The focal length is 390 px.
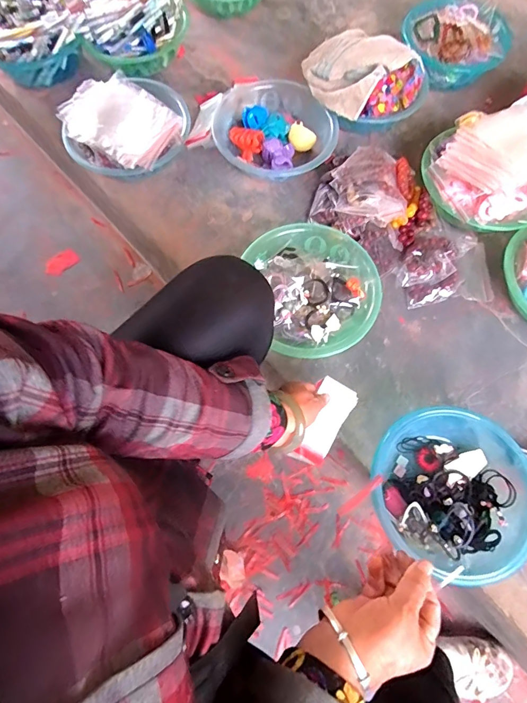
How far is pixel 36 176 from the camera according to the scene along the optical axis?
100.1cm

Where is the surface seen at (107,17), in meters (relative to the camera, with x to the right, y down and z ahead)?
(-0.315, -0.678, 0.793)

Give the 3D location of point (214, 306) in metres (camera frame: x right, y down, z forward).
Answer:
(-0.055, -0.051, 0.442)

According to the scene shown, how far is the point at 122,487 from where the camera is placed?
254 mm

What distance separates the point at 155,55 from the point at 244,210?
396mm

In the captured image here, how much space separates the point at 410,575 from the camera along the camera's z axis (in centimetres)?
35.6

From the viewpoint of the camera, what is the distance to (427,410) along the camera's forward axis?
22.51 inches

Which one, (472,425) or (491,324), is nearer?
(472,425)

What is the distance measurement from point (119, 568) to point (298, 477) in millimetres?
598

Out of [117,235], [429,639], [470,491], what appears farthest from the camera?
[117,235]

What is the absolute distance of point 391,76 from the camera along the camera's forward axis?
740 millimetres

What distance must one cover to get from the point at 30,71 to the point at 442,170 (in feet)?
2.846

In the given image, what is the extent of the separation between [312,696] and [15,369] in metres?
0.307

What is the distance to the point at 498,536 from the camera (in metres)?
0.545

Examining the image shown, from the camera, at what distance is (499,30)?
0.828 m

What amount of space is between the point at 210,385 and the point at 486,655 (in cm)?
68.3

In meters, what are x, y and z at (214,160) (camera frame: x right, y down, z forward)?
(-0.099, -0.390, 0.800)

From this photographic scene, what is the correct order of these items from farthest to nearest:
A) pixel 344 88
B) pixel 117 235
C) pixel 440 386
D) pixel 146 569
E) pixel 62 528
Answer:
1. pixel 117 235
2. pixel 344 88
3. pixel 440 386
4. pixel 146 569
5. pixel 62 528

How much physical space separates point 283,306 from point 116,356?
0.357 meters

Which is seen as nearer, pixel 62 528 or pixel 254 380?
pixel 62 528

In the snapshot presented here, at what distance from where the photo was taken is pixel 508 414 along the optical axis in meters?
0.647

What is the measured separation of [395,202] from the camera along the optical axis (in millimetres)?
655

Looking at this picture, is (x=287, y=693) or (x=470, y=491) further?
(x=470, y=491)
